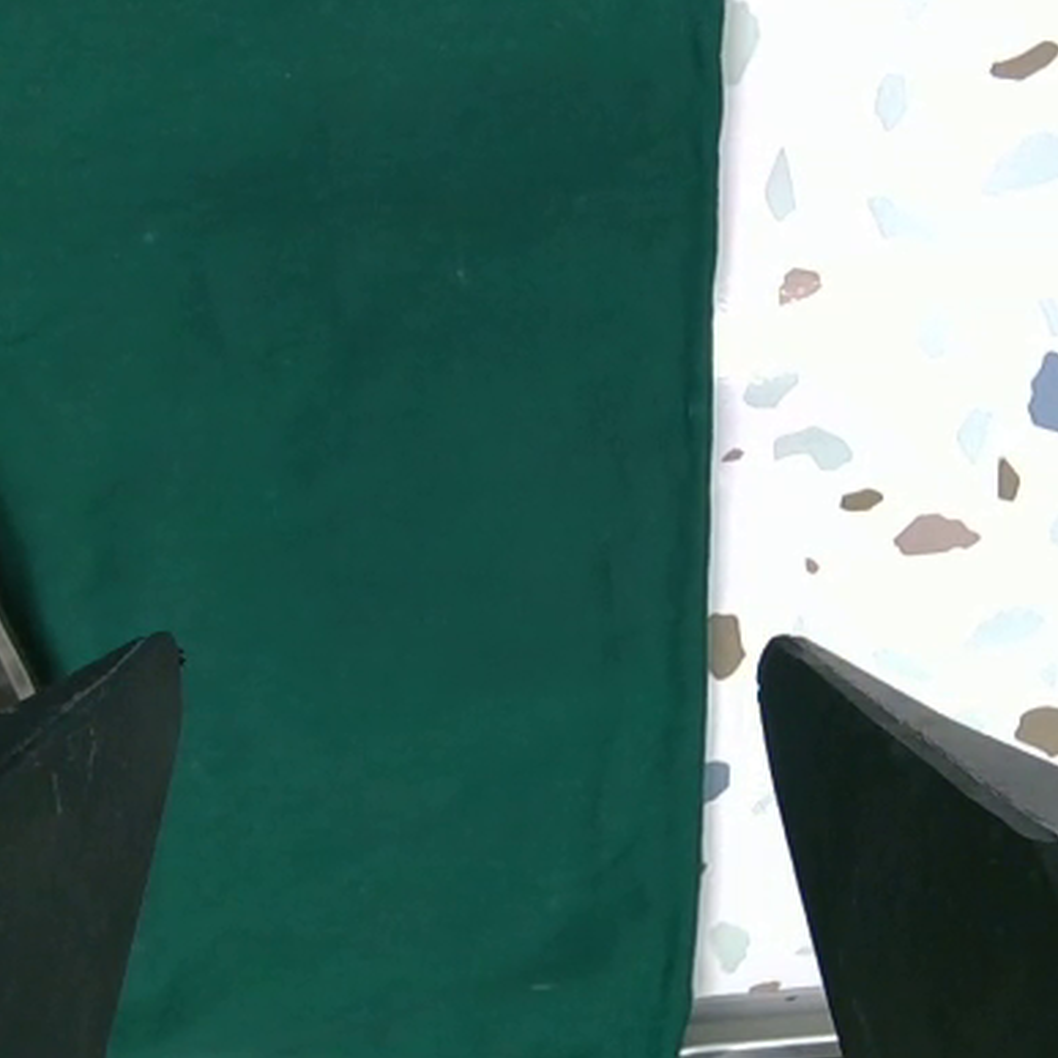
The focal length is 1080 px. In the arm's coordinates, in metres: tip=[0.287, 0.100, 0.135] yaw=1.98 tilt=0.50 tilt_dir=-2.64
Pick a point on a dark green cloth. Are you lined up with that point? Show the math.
Dark green cloth: at (252, 214)
Going straight down, the gripper lands at: (499, 417)
Offset right in the image ≈ -0.056 m
Offset up in the image ≈ 0.048 m
Image right, in the arm's axes = (cos(yaw), sin(yaw)) = (cos(1.98), sin(1.98)) = (-0.398, 0.917)
Image up, in the arm's axes = (-sin(yaw), cos(yaw)) = (-0.917, -0.398)
Move = offset right * image right + offset up * image up = -0.056 * (-0.398, 0.917) + 0.048 * (-0.917, -0.398) = (-0.022, -0.070) m
Target = tip + move = (0.287, 0.100) + (-0.022, -0.070) = (0.265, 0.030) m
Length of the move = sqrt((-0.022)^2 + (-0.070)^2) = 0.073 m
Lined up (within 0.02 m)? 0.073 >= 0.02, so no
